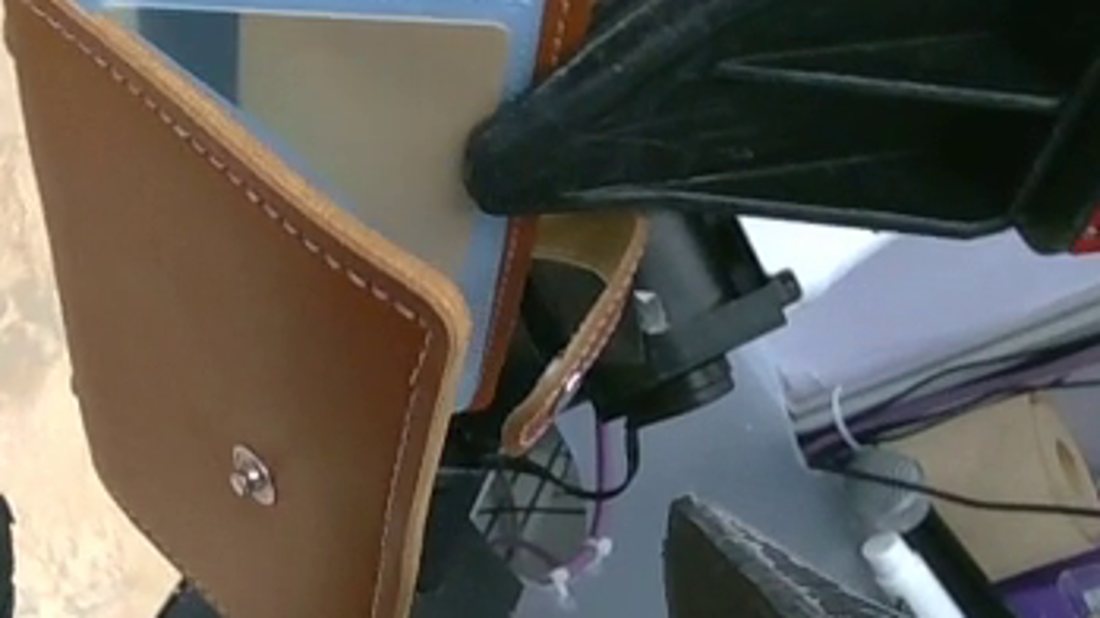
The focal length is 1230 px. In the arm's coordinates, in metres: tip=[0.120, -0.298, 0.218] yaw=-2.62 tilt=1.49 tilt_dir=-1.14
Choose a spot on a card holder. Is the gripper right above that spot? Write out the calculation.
Card holder: pixel (272, 361)
Going straight down, the gripper lands at: (333, 528)
Error right in the image ≈ -0.018 m
Error up in the image ≈ 0.011 m
Image right, in the arm's axes = (cos(yaw), sin(yaw)) = (cos(-2.62), sin(-2.62)) = (-0.867, -0.498)
Image up, in the arm's axes = (-sin(yaw), cos(yaw)) = (0.498, -0.867)
Move = error right · image right + error up · image up = -0.018 · (-0.867, -0.498) + 0.011 · (0.498, -0.867) = (0.021, -0.001) m
New position = tip + move = (0.120, -0.298) + (0.021, -0.001) = (0.141, -0.299) m
Length of the move = √(0.021² + (-0.001)²) = 0.021 m
Lined up (within 0.02 m)? 0.021 ≥ 0.02, so no
